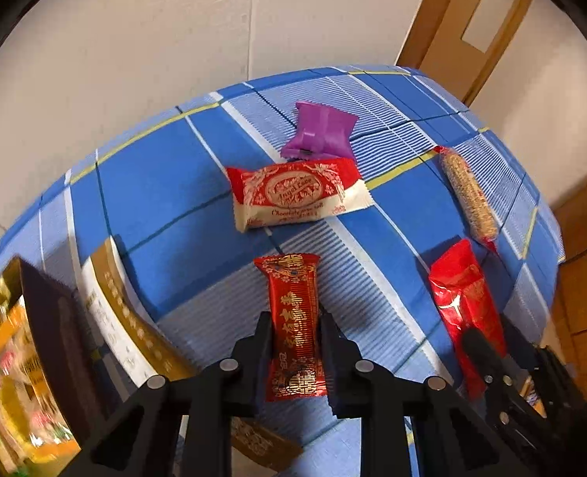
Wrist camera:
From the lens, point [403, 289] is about 14.4 centimetres away.
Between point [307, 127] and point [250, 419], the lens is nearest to point [250, 419].
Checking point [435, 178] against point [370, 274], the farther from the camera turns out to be point [435, 178].
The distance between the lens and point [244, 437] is 8.8 centimetres.
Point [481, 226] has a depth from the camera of 15.6 centimetres.
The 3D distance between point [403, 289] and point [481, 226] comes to 9.8 centimetres.
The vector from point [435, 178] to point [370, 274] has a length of 12.9 centimetres.
